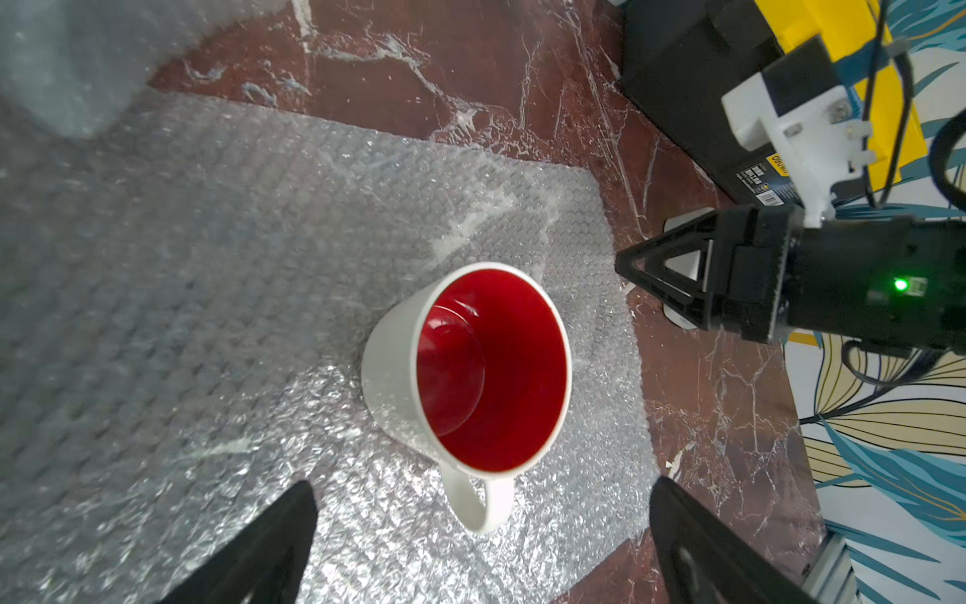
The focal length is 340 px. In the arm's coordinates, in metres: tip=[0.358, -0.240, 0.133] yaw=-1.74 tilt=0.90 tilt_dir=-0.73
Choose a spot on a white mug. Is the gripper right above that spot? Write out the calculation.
White mug: at (468, 351)
Spot straight below the gripper: (366, 444)
Gap right in the picture ≈ 0.058 m
Gap up in the picture ≈ 0.051 m
Picture right, in the arm's axes = (cos(yaw), sin(yaw)) = (cos(-1.74), sin(-1.74)) = (-0.168, -0.986)
Picture up, in the arm's axes = (-sin(yaw), cos(yaw)) = (0.986, -0.168)
Move = gap right · picture right + gap up · picture up = 0.058 · (-0.168, -0.986) + 0.051 · (0.986, -0.168) = (0.041, -0.066) m
Target = tip + move = (0.358, -0.240) + (0.041, -0.066) = (0.399, -0.306) m
Distance to move = √(0.041² + (-0.066)²) = 0.078 m
Lined up (within 0.02 m)? 0.078 ≥ 0.02, so no
